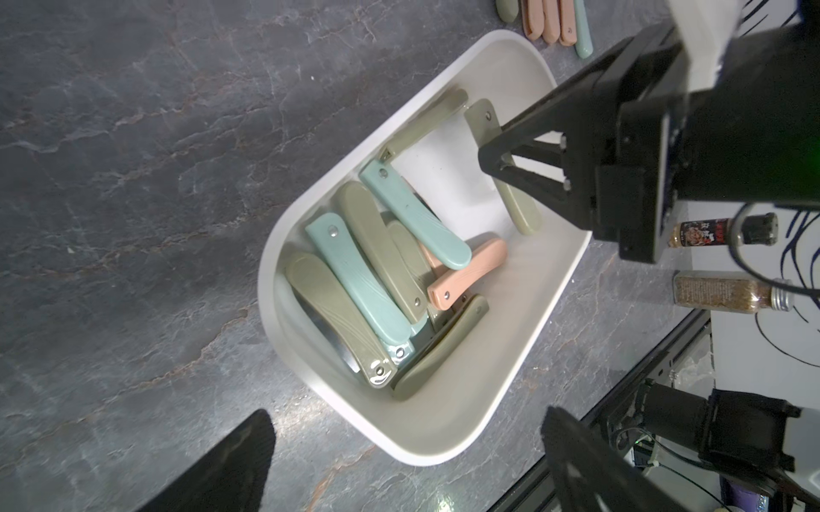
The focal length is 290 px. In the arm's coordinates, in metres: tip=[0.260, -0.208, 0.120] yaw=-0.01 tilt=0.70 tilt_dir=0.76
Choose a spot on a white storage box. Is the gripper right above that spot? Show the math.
White storage box: at (423, 429)
Going straight down, the gripper lands at: (321, 342)
Error right in the image ≈ 0.050 m
Error up in the image ≈ -0.047 m
Image right, in the arm's axes = (cos(yaw), sin(yaw)) = (cos(-0.01), sin(-0.01)) = (1.000, -0.010)
Image up, in the arm's axes = (-sin(yaw), cos(yaw)) = (0.010, 1.000)
Move = error right * image right + error up * image up = 0.050 * (1.000, -0.010) + (-0.047) * (0.010, 1.000) = (0.050, -0.048) m
Target = tip + move = (0.260, -0.208) + (0.050, -0.048) = (0.310, -0.256) m
Distance to move = sqrt(0.050^2 + (-0.048)^2) = 0.069 m
Lined up (within 0.02 m)? 0.069 >= 0.02, so no
